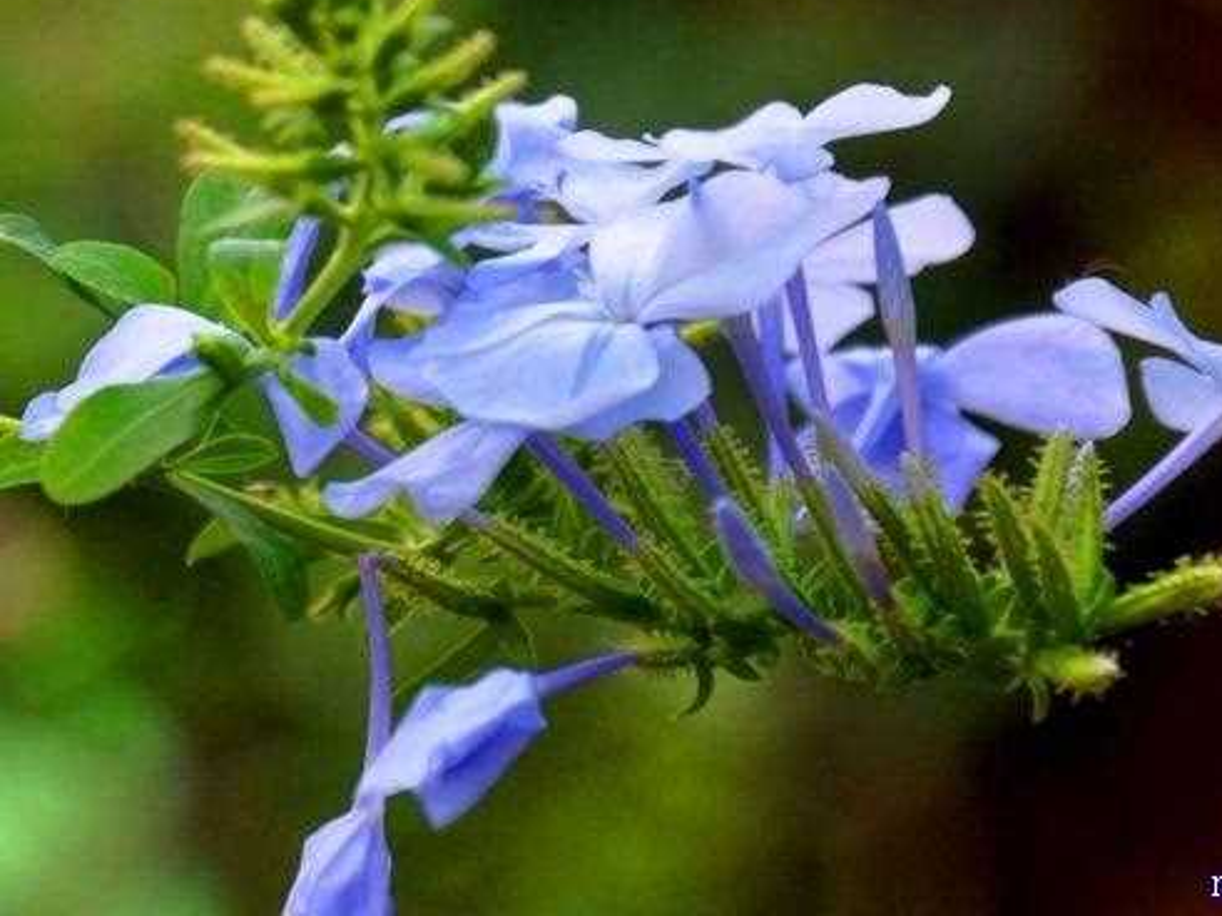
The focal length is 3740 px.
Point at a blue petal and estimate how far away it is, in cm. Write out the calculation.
Pixel: (720, 245)
Endpoints: (598, 287), (884, 190)
Size in the image = sqrt((884 - 598)^2 + (287 - 190)^2) = 302 px
Actual size: about 1.8 cm
Depth = focal length * actual size / size in the image = 3740 * 1.8 / 302 = 22.3 cm
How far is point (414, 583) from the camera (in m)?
0.235
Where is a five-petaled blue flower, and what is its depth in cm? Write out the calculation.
Pixel: (628, 307)
Endpoints: (449, 401), (882, 182)
Size in the image = sqrt((882 - 449)^2 + (401 - 182)^2) = 485 px
Actual size: about 2.9 cm
Depth = focal length * actual size / size in the image = 3740 * 2.9 / 485 = 22.4 cm
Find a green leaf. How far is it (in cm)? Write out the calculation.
Pixel: (287, 518)
Endpoints: (167, 474), (394, 548)
Size in the image = sqrt((394 - 167)^2 + (548 - 474)^2) = 239 px
Actual size: about 1.5 cm
Depth = focal length * actual size / size in the image = 3740 * 1.5 / 239 = 23.5 cm
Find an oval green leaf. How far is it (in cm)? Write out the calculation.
Pixel: (123, 434)
Endpoints: (43, 484), (217, 379)
Size in the image = sqrt((217 - 43)^2 + (484 - 379)^2) = 203 px
Actual size: about 1.2 cm
Depth = focal length * actual size / size in the image = 3740 * 1.2 / 203 = 22.1 cm
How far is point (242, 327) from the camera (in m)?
0.229
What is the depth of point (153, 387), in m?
0.222
